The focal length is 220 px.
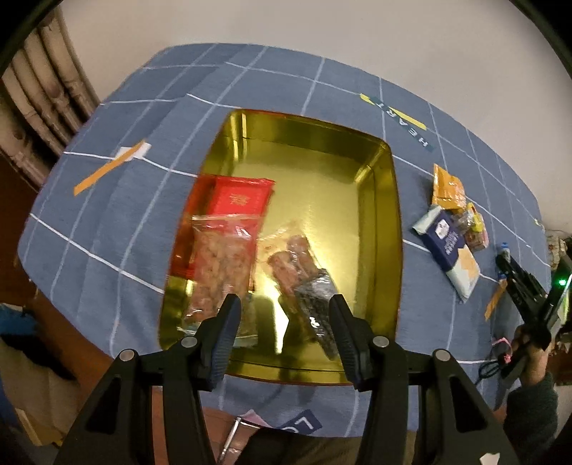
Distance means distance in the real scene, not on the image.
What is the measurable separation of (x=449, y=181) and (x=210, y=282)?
12.15 inches

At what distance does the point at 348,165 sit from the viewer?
0.24 meters

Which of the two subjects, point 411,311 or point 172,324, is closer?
point 172,324

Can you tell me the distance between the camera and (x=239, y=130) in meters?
0.22

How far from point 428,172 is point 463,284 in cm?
16.8

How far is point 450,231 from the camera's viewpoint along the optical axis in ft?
0.72

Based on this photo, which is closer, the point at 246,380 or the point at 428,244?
the point at 246,380

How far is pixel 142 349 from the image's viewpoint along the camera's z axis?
0.16m

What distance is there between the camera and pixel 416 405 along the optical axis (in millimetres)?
163

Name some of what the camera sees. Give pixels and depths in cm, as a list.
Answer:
- red packet (241,201): 19.6 cm
- gold-lined tin (378,229): 21.6 cm

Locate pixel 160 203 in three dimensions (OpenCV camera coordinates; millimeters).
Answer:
(-131, -42, 204)

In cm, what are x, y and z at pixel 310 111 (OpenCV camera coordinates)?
(3.7, -18.6, 27.1)

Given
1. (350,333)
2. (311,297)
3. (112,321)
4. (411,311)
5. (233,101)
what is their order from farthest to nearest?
(233,101)
(411,311)
(112,321)
(311,297)
(350,333)

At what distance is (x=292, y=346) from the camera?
0.18 metres

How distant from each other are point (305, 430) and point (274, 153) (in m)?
0.29

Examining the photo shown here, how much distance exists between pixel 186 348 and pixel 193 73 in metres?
0.43

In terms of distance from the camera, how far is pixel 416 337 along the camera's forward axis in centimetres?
19.1

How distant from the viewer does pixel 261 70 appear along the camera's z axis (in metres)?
0.30
